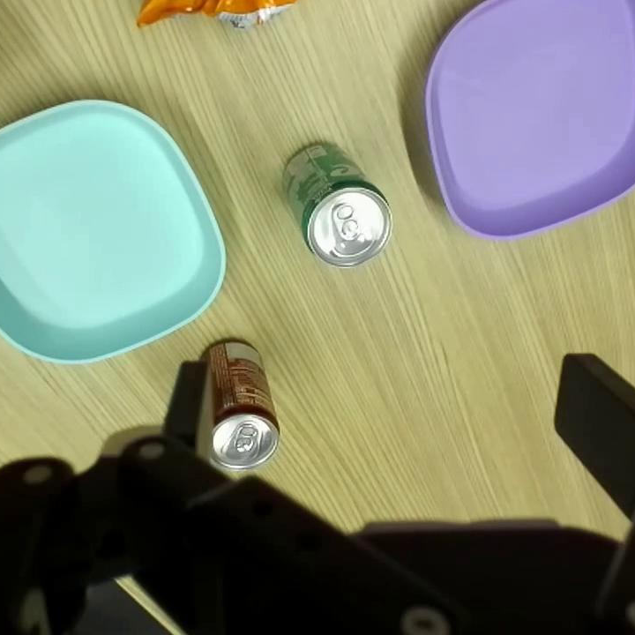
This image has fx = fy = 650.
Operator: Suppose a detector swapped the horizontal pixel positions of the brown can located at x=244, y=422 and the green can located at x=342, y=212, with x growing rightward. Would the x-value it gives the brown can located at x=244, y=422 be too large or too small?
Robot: too large
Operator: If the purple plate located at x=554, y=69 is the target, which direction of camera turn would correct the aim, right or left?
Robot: right
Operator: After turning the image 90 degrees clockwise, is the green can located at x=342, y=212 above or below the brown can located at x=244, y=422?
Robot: below
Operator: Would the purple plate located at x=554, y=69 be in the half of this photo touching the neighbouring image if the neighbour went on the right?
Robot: yes
